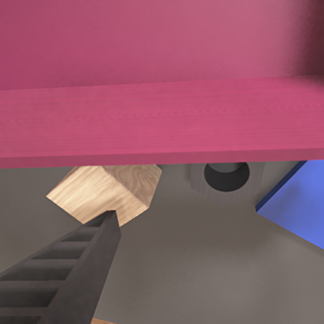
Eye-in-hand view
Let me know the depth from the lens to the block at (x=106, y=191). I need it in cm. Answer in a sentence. Seen from the camera, the block at (x=106, y=191) lies at a depth of 10.4 centimeters.
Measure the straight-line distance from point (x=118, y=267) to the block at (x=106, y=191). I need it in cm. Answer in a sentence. Taking depth into account, point (x=118, y=267) and the block at (x=106, y=191) are 9.9 centimeters apart.
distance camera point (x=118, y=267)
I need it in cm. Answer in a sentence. Point (x=118, y=267) sits 18.0 centimeters from the camera.
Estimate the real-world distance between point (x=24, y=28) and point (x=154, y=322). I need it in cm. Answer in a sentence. Point (x=154, y=322) lies at a distance from point (x=24, y=28) of about 22.2 centimeters.
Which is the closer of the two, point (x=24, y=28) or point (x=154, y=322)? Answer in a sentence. Depth-wise, of point (x=24, y=28) and point (x=154, y=322), the nearer is point (x=24, y=28).
